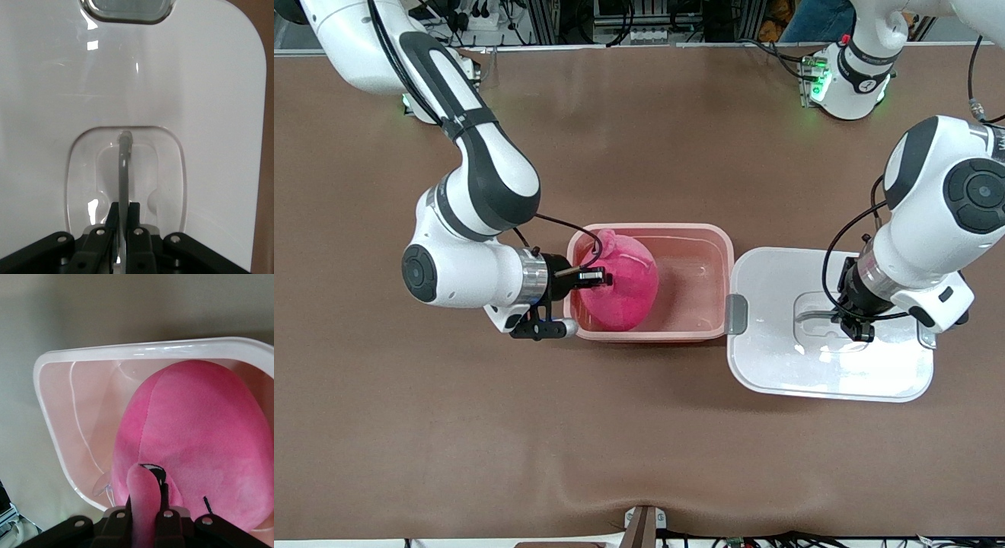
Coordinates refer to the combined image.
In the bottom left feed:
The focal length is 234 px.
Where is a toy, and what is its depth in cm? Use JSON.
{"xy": [142, 491], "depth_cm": 12.5}
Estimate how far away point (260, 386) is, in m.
0.277
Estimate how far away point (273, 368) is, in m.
0.147
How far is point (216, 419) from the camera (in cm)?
17.6
